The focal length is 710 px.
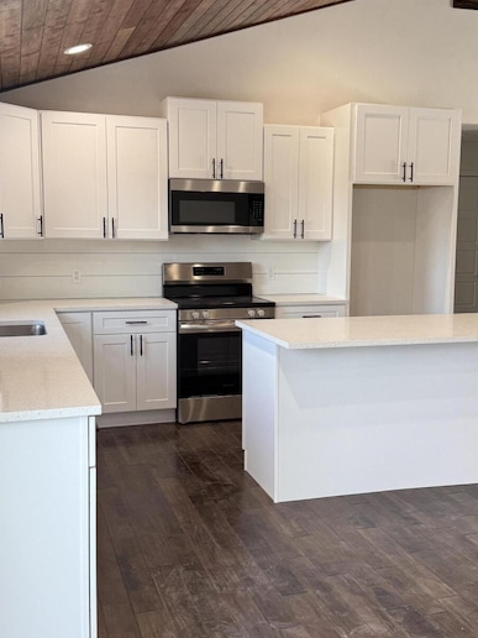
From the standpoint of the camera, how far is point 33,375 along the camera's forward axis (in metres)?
2.58

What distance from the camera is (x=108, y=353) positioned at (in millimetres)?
4855

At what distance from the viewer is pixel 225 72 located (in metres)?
5.49

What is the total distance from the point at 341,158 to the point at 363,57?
1001 millimetres

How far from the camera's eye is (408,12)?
587cm

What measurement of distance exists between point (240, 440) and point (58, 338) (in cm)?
165

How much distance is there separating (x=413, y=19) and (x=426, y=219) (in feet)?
5.48

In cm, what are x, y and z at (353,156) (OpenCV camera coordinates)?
(87, -122, 532)

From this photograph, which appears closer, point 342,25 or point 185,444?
point 185,444

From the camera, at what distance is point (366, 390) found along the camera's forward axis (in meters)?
3.65

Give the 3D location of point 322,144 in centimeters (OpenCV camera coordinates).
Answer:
(65, -136, 551)

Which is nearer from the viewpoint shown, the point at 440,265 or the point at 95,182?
the point at 95,182

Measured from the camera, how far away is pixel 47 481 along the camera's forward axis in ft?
7.07

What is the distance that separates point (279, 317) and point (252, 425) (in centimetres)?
148

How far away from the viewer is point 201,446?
4576 millimetres

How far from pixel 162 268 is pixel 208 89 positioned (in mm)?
1426

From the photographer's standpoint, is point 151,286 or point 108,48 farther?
point 151,286

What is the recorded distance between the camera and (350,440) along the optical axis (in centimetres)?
368

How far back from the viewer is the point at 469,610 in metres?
2.60

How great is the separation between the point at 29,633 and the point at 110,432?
2768 mm

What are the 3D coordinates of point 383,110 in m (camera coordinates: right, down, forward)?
(1.10, -1.58, 5.35)
